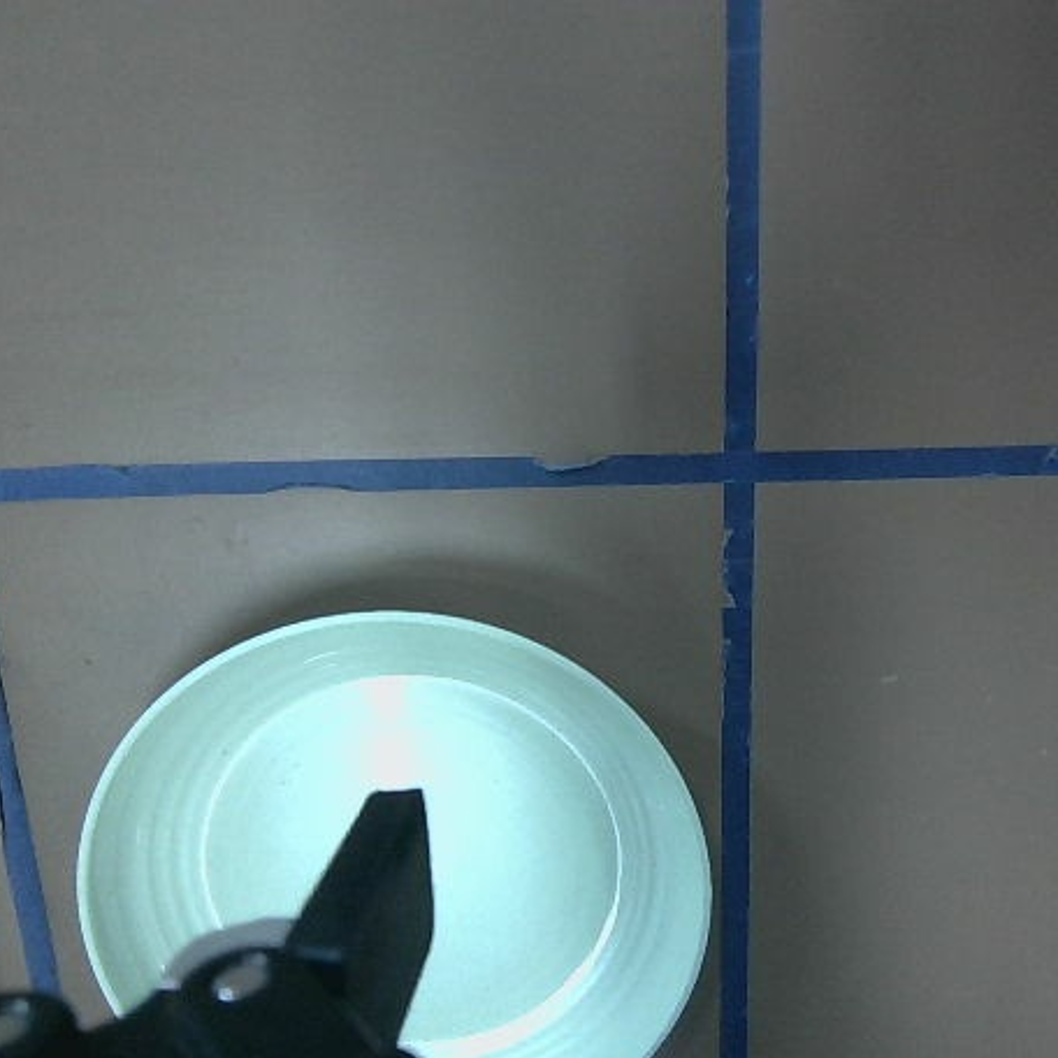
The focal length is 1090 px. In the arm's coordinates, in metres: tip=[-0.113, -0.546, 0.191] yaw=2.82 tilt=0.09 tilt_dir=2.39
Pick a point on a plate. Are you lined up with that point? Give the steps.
Plate: pixel (567, 836)
Where the gripper would land: (675, 532)
Offset right in the picture ≈ -0.038 m
Offset up in the picture ≈ -0.101 m
Picture right, in the arm's axes = (cos(yaw), sin(yaw)) = (cos(2.82), sin(2.82)) = (-0.949, 0.316)
Picture up, in the arm's axes = (-sin(yaw), cos(yaw)) = (-0.316, -0.949)
Move = offset right * picture right + offset up * picture up = -0.038 * (-0.949, 0.316) + (-0.101) * (-0.316, -0.949) = (0.068, 0.084) m
New position = tip + move = (-0.113, -0.546) + (0.068, 0.084) = (-0.045, -0.462) m
Length of the move = sqrt(0.068^2 + 0.084^2) = 0.108 m
Lined up (within 0.02 m)? 0.108 >= 0.02, so no
